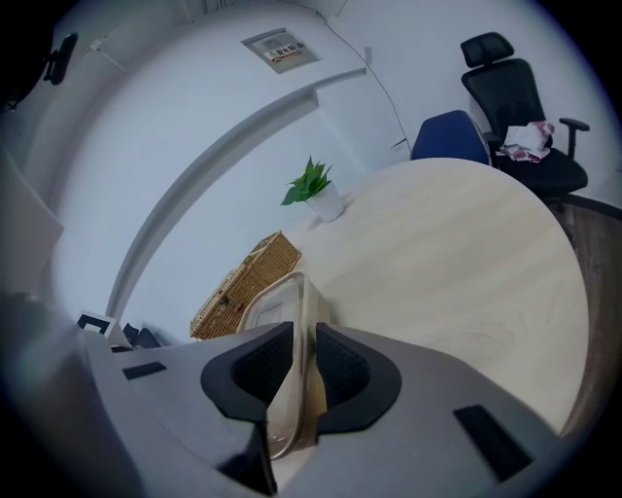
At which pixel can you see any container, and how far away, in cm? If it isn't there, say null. (277, 303), 15.2 centimetres
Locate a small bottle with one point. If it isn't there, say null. null
